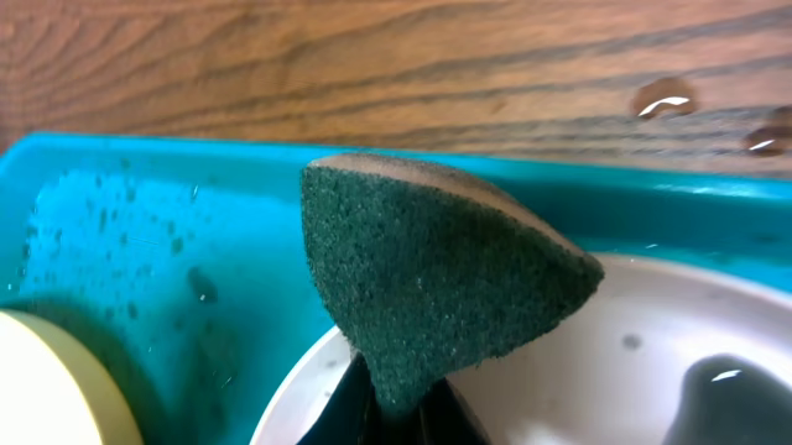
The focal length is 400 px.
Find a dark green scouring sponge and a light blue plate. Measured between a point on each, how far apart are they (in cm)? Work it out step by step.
Dark green scouring sponge: at (452, 278), depth ≈ 7.0 cm
Light blue plate: at (133, 210), depth ≈ 17.6 cm
Gap in the image plane ≈ 12.6 cm
Depth gap = 17.6 − 7.0 = 10.6 cm
Straight-line distance = √(gap in the image plane² + depth gap²) = √(12.6² + 10.6²) = 16.5 cm
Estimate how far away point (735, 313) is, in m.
0.090
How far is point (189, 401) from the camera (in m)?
0.155
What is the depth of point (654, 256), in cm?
9.9
